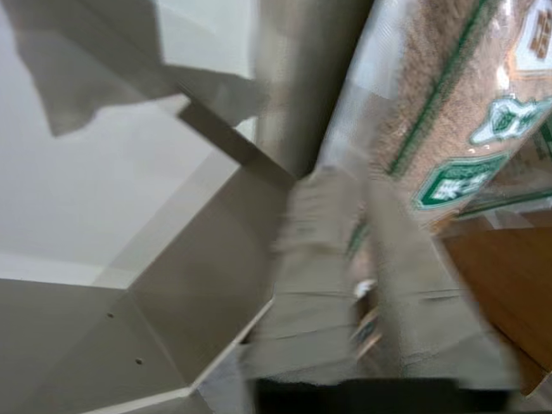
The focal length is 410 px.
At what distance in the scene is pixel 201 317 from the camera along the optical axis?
0.471 m

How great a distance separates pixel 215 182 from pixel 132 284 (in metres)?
0.174

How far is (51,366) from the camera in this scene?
1.201 ft

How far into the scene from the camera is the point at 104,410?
0.364 m

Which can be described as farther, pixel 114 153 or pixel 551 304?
pixel 114 153

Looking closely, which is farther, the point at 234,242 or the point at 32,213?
the point at 234,242

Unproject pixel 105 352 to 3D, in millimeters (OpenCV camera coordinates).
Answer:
(-166, 144, 422)

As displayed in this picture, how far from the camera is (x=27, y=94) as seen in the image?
11.13 inches

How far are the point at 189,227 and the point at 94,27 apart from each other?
0.829 feet

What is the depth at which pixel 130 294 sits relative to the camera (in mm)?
511

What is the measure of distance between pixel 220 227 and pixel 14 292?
0.665 feet

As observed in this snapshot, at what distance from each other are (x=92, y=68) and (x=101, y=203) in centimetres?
12.9

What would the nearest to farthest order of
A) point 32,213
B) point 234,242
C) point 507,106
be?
point 507,106
point 32,213
point 234,242

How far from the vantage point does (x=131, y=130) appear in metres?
0.348

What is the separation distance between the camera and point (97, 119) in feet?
1.061

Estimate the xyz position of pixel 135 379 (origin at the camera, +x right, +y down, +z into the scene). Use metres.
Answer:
(-0.136, 0.171, 0.418)

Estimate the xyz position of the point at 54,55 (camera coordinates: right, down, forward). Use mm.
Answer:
(-140, -96, 276)

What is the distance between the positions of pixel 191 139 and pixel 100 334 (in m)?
0.221

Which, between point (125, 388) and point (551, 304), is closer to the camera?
point (551, 304)

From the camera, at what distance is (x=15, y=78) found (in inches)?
10.74

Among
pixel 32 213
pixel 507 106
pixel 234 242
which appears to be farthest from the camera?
pixel 234 242

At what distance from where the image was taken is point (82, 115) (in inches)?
12.36

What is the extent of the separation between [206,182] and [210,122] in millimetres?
79
